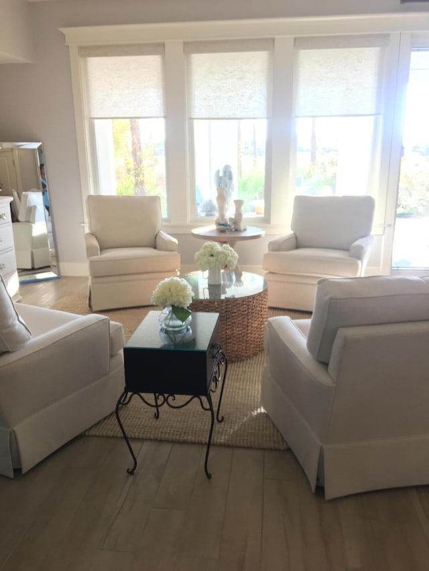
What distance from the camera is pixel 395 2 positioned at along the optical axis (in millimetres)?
4250

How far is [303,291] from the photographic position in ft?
12.8

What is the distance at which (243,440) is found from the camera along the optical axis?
87.6 inches

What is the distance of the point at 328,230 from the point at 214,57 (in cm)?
204

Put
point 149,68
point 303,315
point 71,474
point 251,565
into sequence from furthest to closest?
1. point 149,68
2. point 303,315
3. point 71,474
4. point 251,565

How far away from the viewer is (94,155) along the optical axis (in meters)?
5.01

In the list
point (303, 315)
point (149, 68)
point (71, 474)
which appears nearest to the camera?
point (71, 474)

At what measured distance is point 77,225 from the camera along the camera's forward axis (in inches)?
202

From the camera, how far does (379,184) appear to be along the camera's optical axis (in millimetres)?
4648

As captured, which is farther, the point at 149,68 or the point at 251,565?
the point at 149,68

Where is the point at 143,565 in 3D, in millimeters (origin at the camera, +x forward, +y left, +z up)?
(1594, 241, -956)

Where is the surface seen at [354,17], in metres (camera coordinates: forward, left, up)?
(4.25, -1.27, 2.44)

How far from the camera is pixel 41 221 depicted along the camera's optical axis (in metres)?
5.05

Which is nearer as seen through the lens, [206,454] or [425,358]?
[425,358]

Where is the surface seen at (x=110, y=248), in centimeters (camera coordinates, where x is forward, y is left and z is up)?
(432, 96, 35)

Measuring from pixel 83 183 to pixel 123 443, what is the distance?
346 cm

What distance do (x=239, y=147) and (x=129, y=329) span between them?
2.34m

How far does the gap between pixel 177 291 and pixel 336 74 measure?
343 cm

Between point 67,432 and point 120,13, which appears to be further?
point 120,13

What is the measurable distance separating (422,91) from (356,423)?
13.3 feet

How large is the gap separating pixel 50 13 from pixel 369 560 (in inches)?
204

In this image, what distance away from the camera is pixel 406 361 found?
1.68 meters

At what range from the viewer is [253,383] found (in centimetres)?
276
